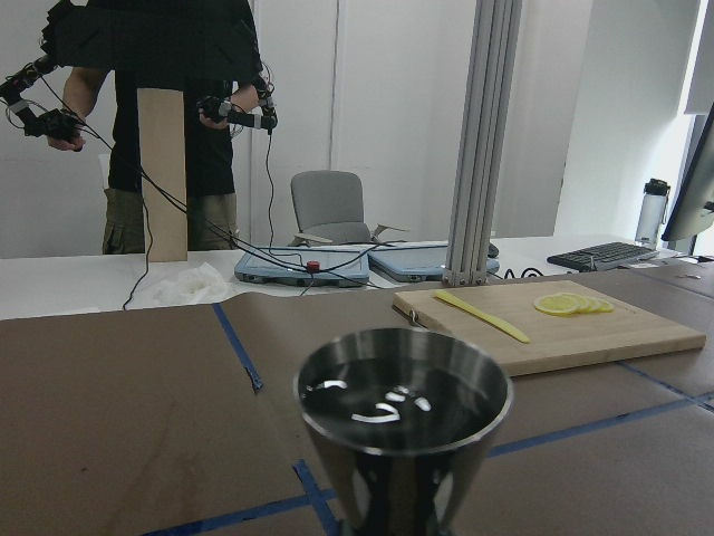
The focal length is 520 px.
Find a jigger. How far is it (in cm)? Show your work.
Pixel: (399, 457)
Opposite edges: (309, 432), (494, 432)
Apparent size = 494 - 309 = 185 px
Physical size ≈ 6.4 cm
Depth = focal length × physical size / apparent size = 520 × 6.4 / 185 = 18.0 cm
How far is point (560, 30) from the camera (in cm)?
250.4
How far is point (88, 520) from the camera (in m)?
0.32
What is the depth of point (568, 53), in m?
2.48
